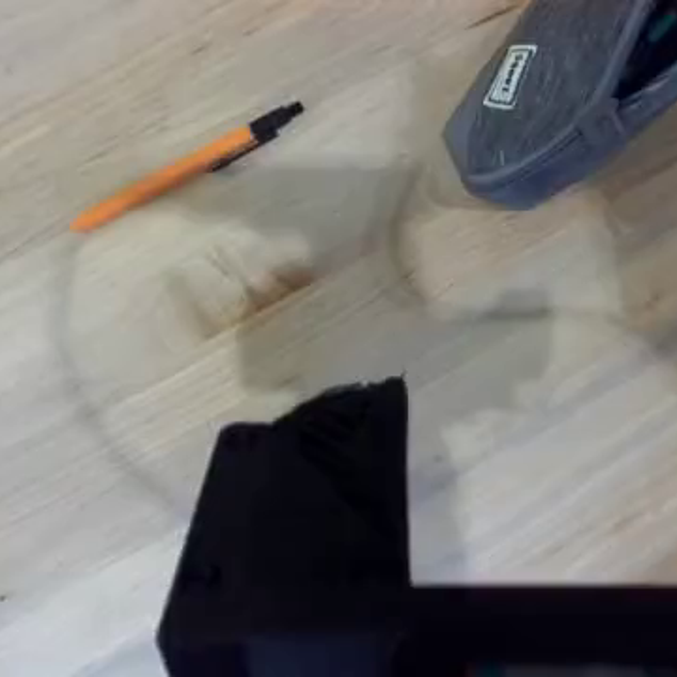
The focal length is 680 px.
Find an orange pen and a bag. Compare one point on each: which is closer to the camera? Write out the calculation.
Orange pen: at (183, 168), depth ≈ 39.4 cm
Bag: at (568, 104), depth ≈ 35.2 cm
Comparison: 35.2 < 39.4
Closer: bag
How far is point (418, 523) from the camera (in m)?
0.450
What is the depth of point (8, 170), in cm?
37.9
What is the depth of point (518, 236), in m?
0.441
